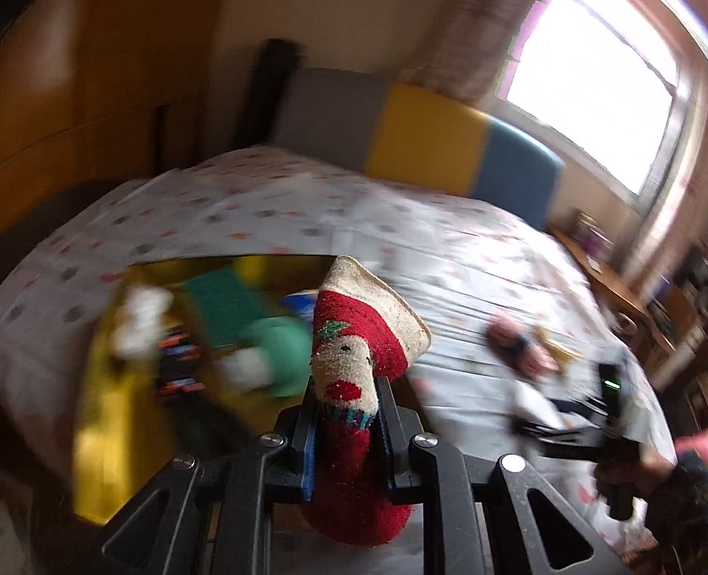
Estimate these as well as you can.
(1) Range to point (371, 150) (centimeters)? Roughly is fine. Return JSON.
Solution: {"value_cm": 95}
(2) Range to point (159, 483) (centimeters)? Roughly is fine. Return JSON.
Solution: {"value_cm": 5}
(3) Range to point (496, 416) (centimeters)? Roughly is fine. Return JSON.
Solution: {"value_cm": 29}
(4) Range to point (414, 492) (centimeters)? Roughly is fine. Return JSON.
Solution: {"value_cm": 6}
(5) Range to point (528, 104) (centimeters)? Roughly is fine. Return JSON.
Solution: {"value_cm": 106}
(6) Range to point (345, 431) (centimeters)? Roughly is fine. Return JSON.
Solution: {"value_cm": 8}
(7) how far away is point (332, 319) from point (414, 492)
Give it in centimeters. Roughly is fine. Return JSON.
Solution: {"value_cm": 8}
